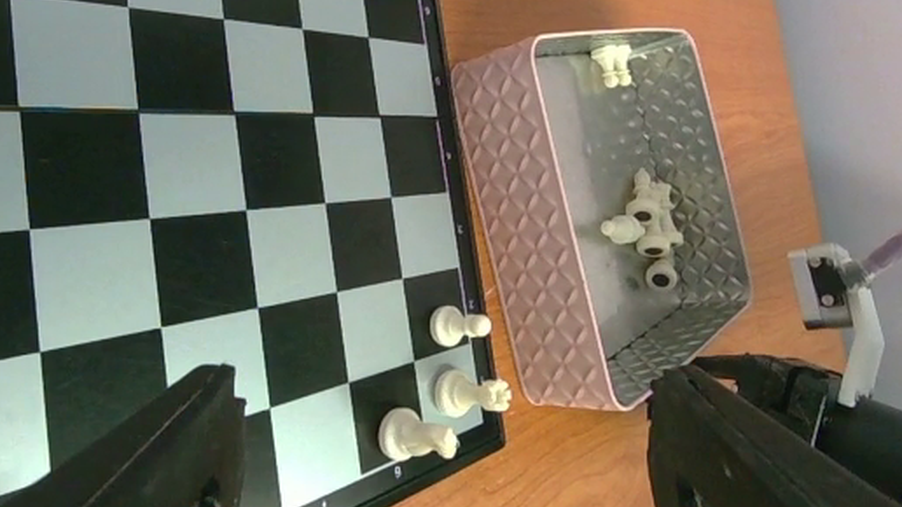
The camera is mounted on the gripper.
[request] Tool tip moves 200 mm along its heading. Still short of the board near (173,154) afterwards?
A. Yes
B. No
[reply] B.
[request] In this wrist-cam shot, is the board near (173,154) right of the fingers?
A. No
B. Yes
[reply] A.
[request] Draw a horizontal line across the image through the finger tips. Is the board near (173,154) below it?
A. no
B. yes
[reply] A.
